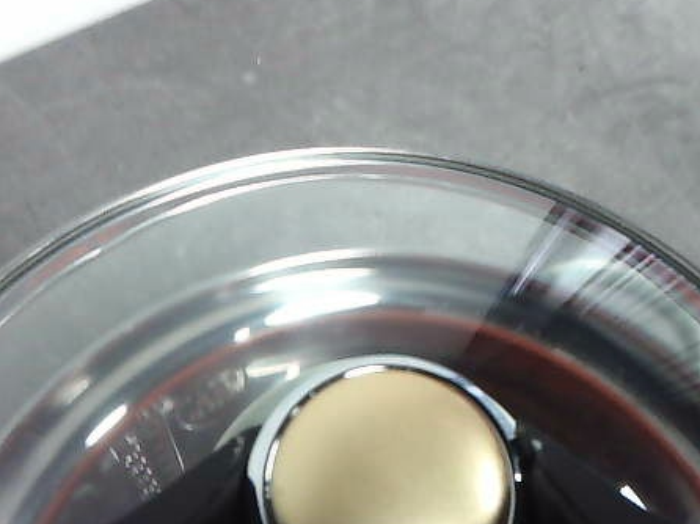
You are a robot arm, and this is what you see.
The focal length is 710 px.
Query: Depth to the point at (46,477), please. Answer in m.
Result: 0.171
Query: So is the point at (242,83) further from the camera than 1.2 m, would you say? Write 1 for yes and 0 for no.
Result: 0
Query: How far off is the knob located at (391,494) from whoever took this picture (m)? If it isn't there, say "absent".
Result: 0.103
